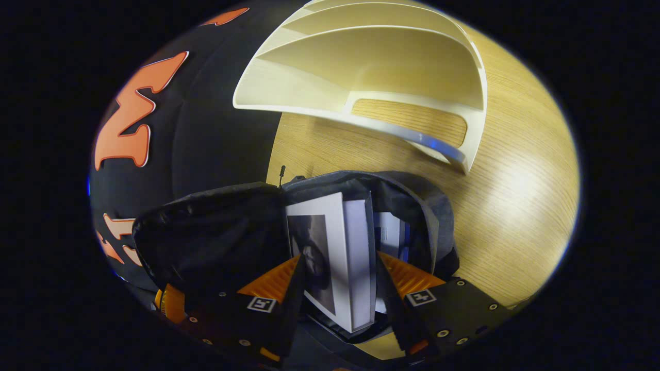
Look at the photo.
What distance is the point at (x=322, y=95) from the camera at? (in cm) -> 20.2cm
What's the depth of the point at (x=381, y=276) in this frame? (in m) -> 0.101m
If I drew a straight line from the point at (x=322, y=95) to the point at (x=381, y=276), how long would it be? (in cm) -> 25.4cm
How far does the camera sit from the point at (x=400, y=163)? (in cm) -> 19.6cm
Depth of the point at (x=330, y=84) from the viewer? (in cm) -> 20.0cm
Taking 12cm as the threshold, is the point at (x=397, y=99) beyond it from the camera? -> Yes
